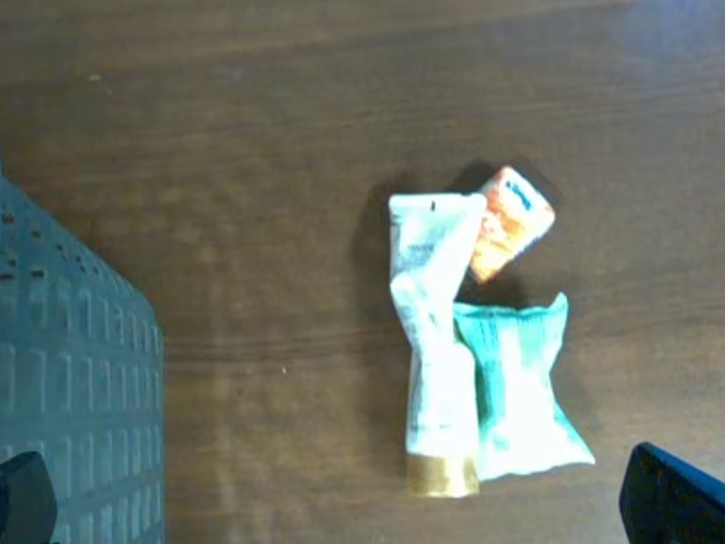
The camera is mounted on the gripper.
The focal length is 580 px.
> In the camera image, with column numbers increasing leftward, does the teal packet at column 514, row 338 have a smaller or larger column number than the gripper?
Smaller.
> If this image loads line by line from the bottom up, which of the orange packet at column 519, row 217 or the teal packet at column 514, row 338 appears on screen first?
The teal packet.
